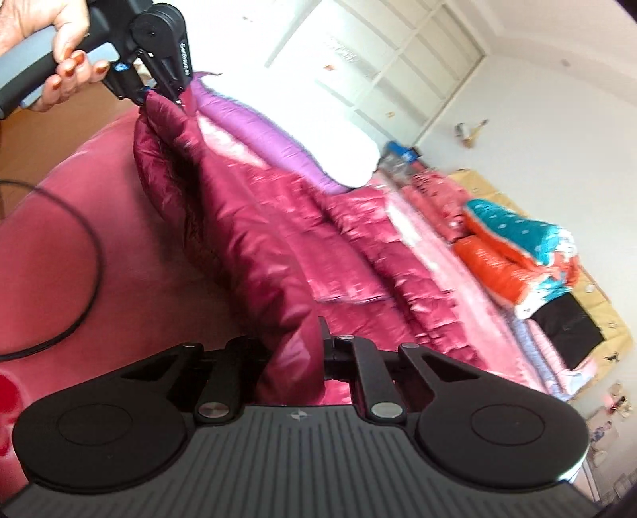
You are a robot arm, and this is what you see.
Between the spot at x=477, y=332 and the spot at x=234, y=38, the greater distance from the camera belongs to the spot at x=234, y=38.
The camera depth at the spot at x=388, y=60 is 2.09 m.
Seen from the camera, the spot at x=426, y=99 lies at a depth of 2.37 m.
The camera sees the spot at x=309, y=140 at a depth of 0.62 m.
